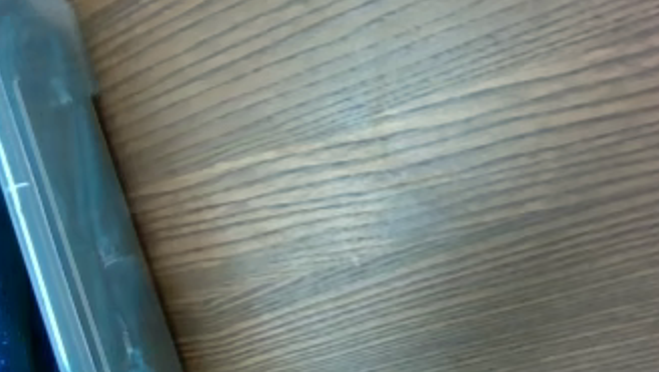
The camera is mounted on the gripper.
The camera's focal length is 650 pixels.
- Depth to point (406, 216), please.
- approx. 35.4 cm
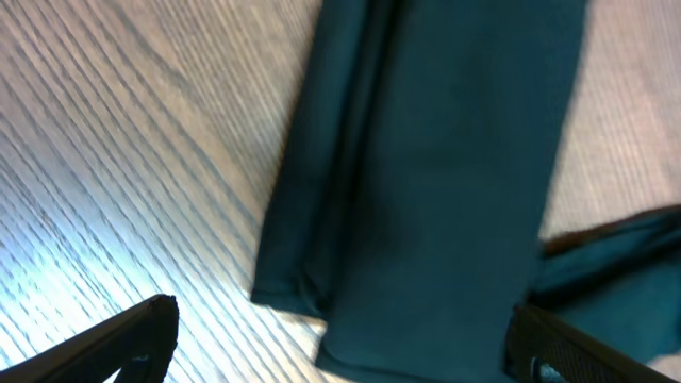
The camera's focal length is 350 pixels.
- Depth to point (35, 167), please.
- approx. 15.3 cm
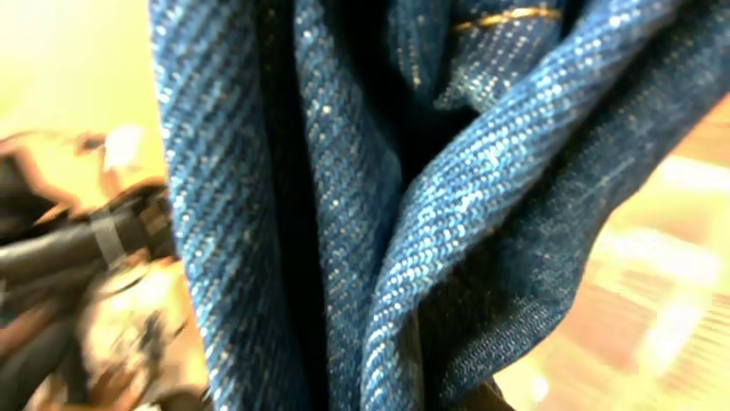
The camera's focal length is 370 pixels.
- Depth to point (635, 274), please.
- approx. 39.2 cm
